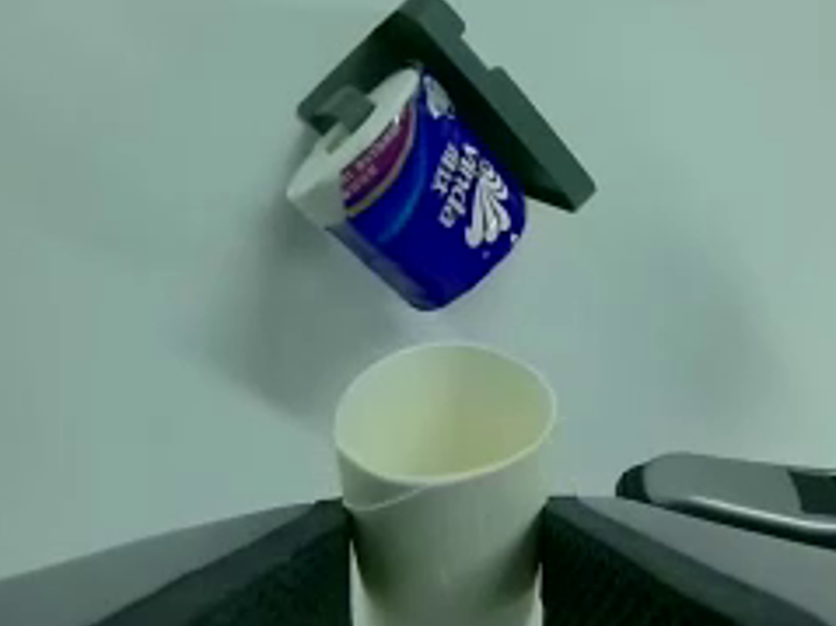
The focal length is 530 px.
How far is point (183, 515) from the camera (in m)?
0.394
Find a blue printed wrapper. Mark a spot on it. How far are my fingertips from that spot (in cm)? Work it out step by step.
Where the fingertips would meet: pixel (473, 487), depth ≈ 11.0 cm
Blue printed wrapper: pixel (431, 215), depth ≈ 26.5 cm
Forward = object depth - fingertip depth = 26.5 - 11.0 = 15.5 cm
Right of the fingertips ≈ -1.1 cm
Down from the fingertips ≈ -6.9 cm
Total distance = √(forward² + right² + down²) = √(15.5² + (-1.1)² + (-6.9)²) = 17.0 cm
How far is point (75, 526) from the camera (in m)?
0.366
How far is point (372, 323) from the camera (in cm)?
40.5
